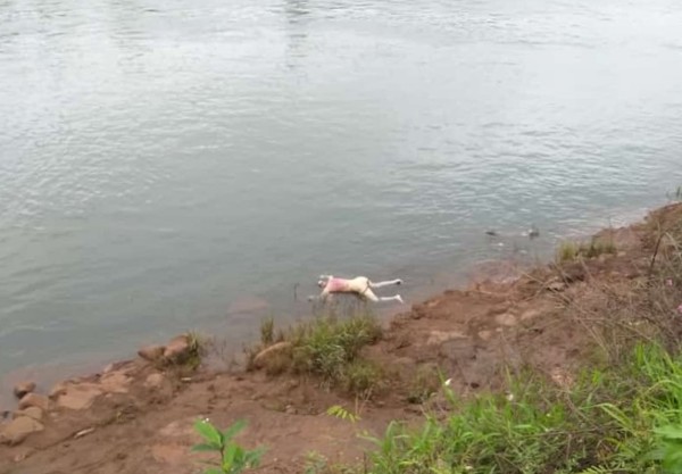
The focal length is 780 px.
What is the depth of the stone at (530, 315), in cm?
643.0
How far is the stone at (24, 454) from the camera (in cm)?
519.5
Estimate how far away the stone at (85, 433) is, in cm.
540.2
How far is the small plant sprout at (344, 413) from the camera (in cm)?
496.7
